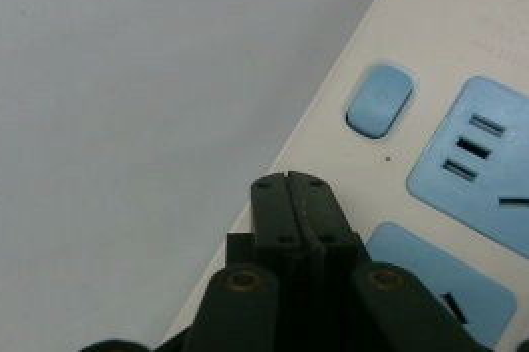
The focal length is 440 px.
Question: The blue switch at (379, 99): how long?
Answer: 2 cm

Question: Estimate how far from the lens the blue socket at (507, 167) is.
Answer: 10 cm

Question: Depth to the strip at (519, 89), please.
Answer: 10 cm

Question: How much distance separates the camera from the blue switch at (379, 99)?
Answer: 11 cm

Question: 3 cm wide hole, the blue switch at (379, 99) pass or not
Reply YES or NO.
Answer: YES

